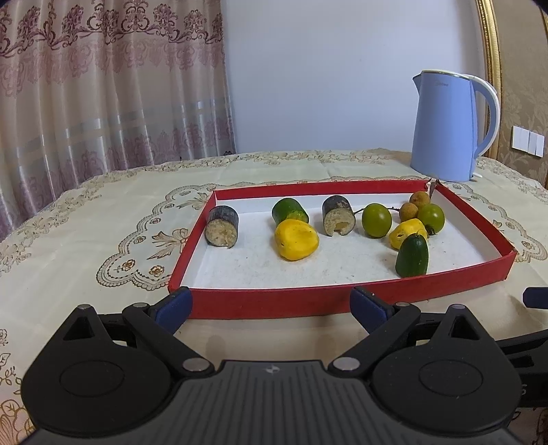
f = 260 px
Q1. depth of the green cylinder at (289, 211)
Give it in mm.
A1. About 264 mm.

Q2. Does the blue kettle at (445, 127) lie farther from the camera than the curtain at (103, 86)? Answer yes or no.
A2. No.

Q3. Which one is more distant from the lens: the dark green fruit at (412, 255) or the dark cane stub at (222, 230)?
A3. That's the dark cane stub.

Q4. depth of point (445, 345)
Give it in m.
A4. Roughly 0.059 m from the viewpoint.

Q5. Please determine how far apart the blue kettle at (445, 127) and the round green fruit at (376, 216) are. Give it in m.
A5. 0.334 m or so.

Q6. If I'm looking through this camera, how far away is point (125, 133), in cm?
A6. Looks like 85.6 cm.

